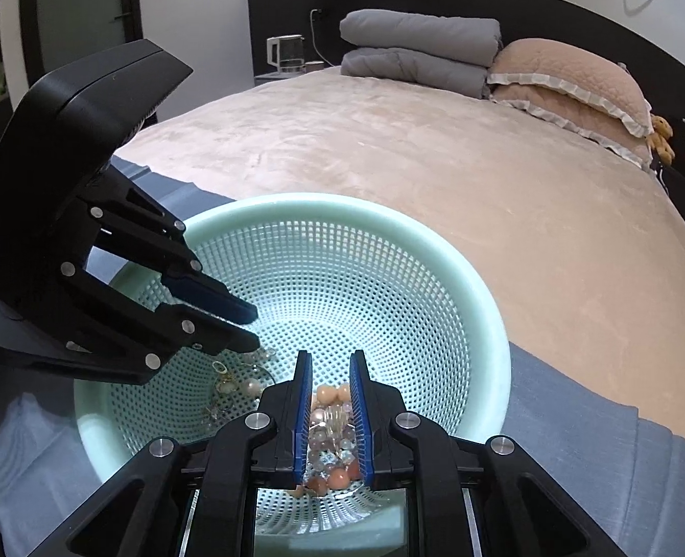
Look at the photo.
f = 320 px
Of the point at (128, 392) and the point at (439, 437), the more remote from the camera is the point at (128, 392).
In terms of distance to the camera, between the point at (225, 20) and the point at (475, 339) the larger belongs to the point at (225, 20).
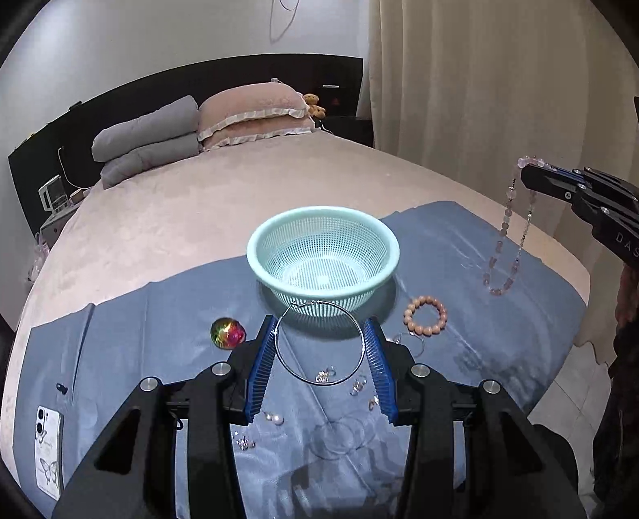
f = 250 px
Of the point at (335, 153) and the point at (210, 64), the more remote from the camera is the point at (210, 64).
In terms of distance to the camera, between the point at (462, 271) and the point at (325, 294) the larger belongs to the point at (462, 271).
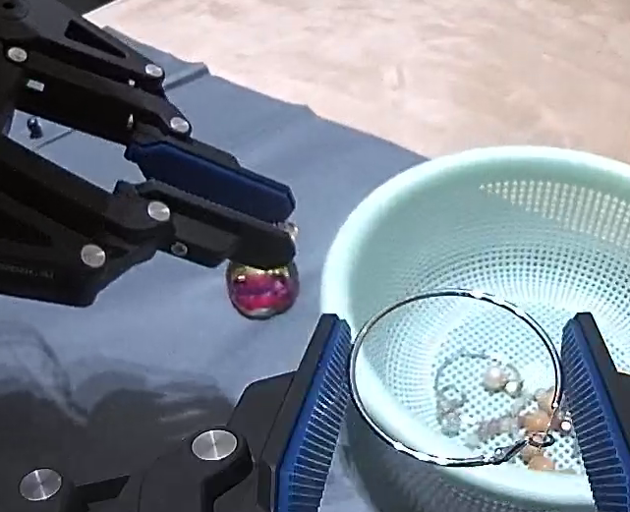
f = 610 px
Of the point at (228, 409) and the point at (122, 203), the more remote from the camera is the point at (228, 409).
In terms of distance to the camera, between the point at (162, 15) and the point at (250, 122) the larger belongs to the point at (162, 15).
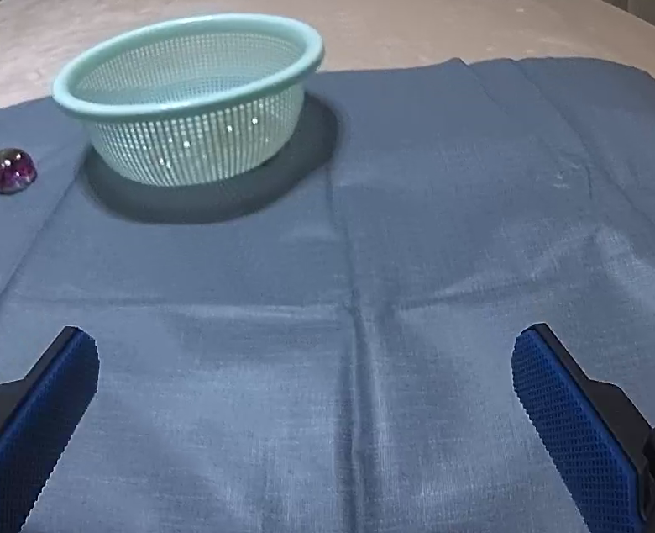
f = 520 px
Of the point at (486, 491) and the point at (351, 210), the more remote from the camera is the point at (351, 210).
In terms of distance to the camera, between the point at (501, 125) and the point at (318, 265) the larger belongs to the point at (501, 125).
